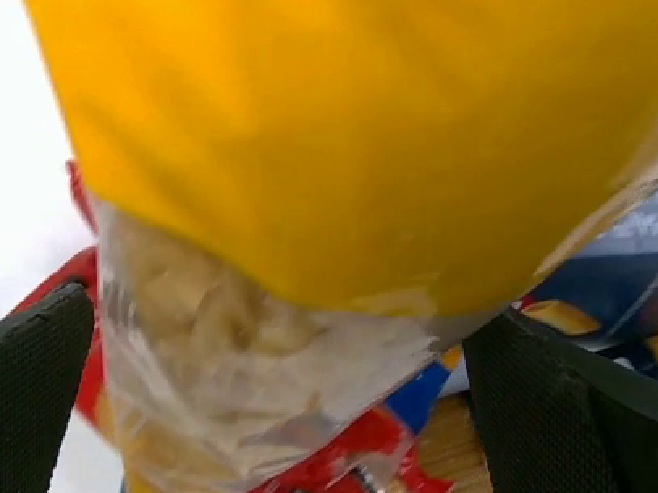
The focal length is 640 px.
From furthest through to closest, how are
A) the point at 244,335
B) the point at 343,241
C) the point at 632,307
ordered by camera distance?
the point at 632,307 > the point at 244,335 > the point at 343,241

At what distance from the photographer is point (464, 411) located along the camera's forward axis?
35.3 centimetres

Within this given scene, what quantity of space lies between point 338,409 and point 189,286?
39mm

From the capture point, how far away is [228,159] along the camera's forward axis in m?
0.082

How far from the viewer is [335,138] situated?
2.92 inches

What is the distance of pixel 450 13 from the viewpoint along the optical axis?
0.063 metres

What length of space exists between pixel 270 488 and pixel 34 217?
0.970 ft

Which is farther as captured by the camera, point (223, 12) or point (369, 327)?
point (369, 327)

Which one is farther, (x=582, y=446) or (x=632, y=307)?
(x=632, y=307)

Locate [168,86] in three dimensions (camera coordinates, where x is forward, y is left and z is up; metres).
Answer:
(0.081, 0.021, 0.021)

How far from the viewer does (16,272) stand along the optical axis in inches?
17.64

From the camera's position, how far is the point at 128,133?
0.088m

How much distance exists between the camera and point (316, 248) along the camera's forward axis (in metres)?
0.088

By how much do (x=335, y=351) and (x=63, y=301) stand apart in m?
0.066

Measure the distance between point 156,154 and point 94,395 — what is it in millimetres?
298

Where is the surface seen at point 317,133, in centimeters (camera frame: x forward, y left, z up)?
(7.4, 0.1, 1.3)

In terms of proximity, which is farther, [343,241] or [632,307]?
[632,307]

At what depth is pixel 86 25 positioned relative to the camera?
84mm

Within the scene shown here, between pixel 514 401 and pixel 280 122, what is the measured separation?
73 millimetres

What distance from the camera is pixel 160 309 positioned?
0.110m

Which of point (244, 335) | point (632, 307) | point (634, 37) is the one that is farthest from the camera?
point (632, 307)

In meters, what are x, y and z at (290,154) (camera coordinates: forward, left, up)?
(0.078, 0.005, 0.011)
